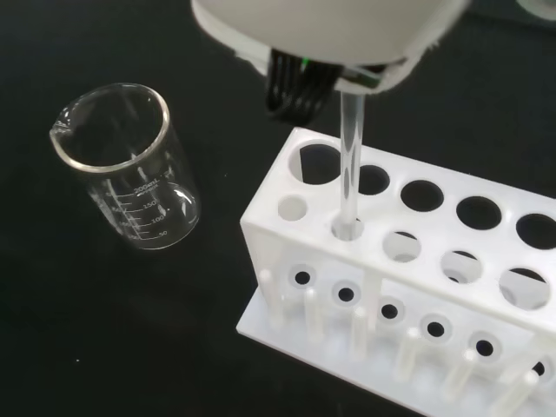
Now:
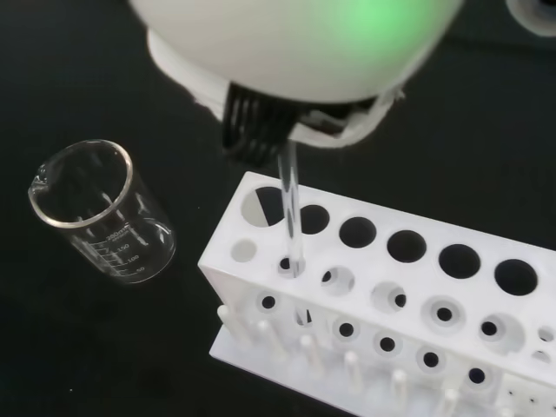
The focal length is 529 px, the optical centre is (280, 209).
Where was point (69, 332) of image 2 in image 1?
[78, 298]
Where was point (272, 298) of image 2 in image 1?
[306, 273]
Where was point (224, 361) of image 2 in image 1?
[252, 338]
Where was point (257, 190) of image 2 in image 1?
[303, 148]
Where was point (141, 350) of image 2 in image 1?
[158, 322]
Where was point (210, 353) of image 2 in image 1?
[237, 328]
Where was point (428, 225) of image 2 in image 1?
[501, 191]
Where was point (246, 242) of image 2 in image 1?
[295, 200]
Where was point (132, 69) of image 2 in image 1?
[157, 30]
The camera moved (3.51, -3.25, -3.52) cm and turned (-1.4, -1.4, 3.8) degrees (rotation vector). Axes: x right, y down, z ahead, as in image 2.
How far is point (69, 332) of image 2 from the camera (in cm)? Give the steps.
In image 1: (78, 298)
Lens distortion: small
Corrected for the turn = (78, 298) rotated by (1.4, 1.4, -3.8) degrees = (99, 297)
Disparity in y = 297 - 332 = -35 px
Pixels from centre = 297 - 209 = 88 px
Depth = (focal length * move down - pixels from centre * move ahead) / disparity = (529 * (-3.25) - 88 * (-3.52)) / (-35) = (-1719.25 - (-309.76)) / (-35) = -1409.49 / (-35) = 40.3 cm
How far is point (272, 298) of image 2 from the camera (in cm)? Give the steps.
In image 1: (306, 273)
Lens distortion: small
Corrected for the turn = (306, 273) rotated by (1.4, 1.4, -3.8) degrees = (323, 258)
Disparity in x = 323 - 272 = 51 px
Pixels from centre = 323 - 280 = 43 px
Depth = (focal length * move right - pixels from centre * move ahead) / disparity = (529 * 3.51 - 43 * (-3.52)) / 51 = (1856.79 - (-151.36)) / 51 = 2008.15 / 51 = 39.4 cm
